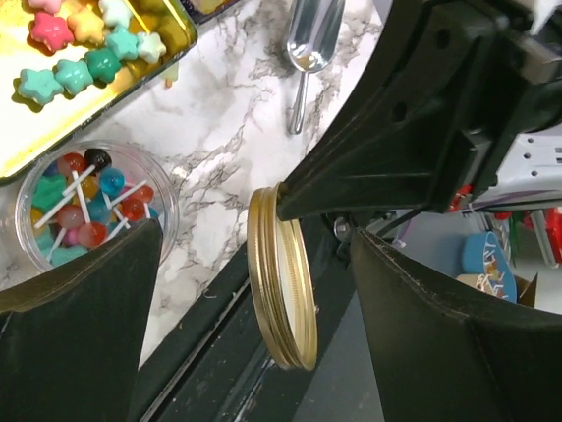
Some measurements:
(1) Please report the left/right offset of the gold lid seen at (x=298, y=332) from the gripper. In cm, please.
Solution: Maybe 1.9 centimetres right.
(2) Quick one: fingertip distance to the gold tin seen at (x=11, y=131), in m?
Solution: The gold tin seen at (x=11, y=131) is 0.177 metres away.
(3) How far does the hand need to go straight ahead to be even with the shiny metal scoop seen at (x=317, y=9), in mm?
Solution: Around 338 millimetres forward.
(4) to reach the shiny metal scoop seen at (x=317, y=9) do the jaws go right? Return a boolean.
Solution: True
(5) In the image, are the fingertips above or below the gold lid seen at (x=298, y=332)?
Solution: The fingertips appear above the gold lid seen at (x=298, y=332) in the image.
